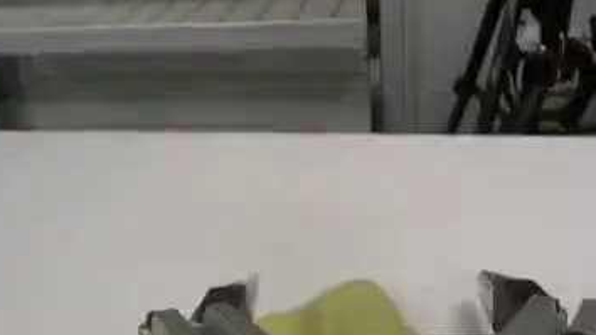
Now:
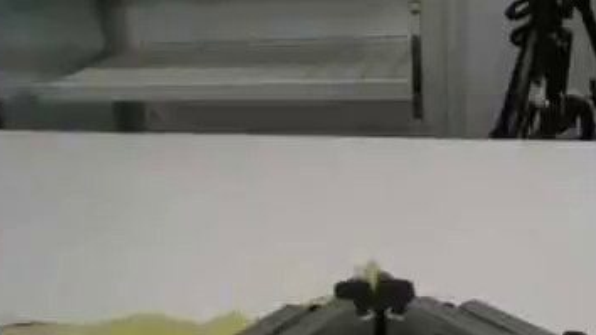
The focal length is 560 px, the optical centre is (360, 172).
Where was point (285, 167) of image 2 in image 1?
[160, 204]
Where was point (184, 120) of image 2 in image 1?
[71, 73]
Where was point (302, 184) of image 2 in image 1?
[189, 248]
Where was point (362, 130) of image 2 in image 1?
[299, 81]
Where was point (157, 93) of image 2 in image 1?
[13, 43]
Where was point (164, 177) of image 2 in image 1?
out of view
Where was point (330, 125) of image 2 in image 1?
[259, 75]
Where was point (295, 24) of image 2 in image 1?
out of view
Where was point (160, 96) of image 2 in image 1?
[19, 48]
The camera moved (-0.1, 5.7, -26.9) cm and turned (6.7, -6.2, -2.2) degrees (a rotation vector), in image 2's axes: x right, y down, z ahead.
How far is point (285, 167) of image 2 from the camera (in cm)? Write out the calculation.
In image 1: (160, 204)
Lens distortion: small
With the camera's turn undone = (160, 204) rotated by (-6.7, 6.2, 2.2) degrees = (222, 262)
Disparity in y = 262 - 167 = 95 px
Pixels from centre = 262 - 172 = 90 px
Depth = (focal length · move down - pixels from centre · move ahead) / disparity = (560 · 5.7 - 90 · (-26.9)) / 95 = (3192 - (-2421)) / 95 = 5613 / 95 = 59.1 cm
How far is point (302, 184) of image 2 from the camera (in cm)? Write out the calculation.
In image 1: (189, 248)
Lens distortion: small
With the camera's turn undone = (189, 248) rotated by (-6.7, 6.2, 2.2) degrees = (246, 308)
Disparity in y = 308 - 184 = 124 px
Pixels from centre = 308 - 172 = 136 px
Depth = (focal length · move down - pixels from centre · move ahead) / disparity = (560 · 5.7 - 136 · (-26.9)) / 124 = (3192 - (-3658.4)) / 124 = 6850.4 / 124 = 55.2 cm
